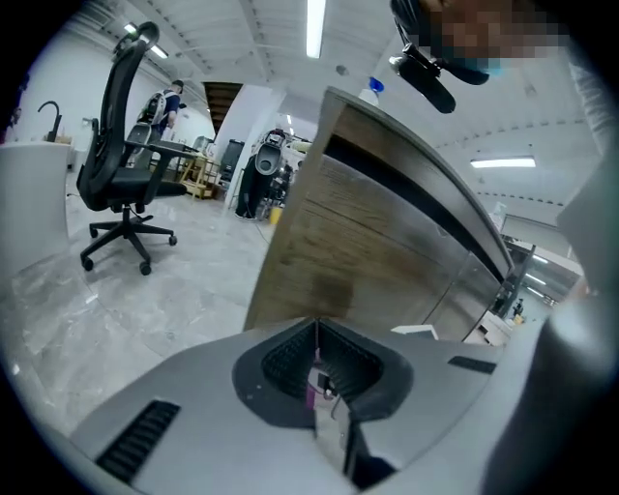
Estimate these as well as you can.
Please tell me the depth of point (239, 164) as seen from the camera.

2.257 metres

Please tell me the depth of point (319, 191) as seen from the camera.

0.177 metres

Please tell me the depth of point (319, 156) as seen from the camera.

0.163 metres

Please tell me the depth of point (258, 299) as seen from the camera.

0.216 metres

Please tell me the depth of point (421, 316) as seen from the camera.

0.268 metres

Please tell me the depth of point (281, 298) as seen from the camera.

0.220 metres

